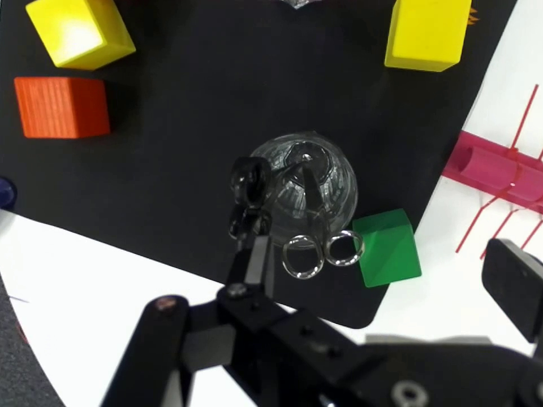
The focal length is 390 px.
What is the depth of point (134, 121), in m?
0.372
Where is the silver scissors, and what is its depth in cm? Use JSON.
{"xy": [313, 204], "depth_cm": 23.7}
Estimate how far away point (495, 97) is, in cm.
34.1
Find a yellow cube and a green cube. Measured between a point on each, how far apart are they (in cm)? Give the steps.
Yellow cube: at (429, 23), depth ≈ 28.1 cm
Green cube: at (388, 262), depth ≈ 33.2 cm
Gap across the image ≈ 18.2 cm
Depth gap = 33.2 - 28.1 = 5.1 cm
Distance = √(gap across the image² + depth gap²) = √(18.2² + 5.1²) = 18.9 cm
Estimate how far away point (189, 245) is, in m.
0.404
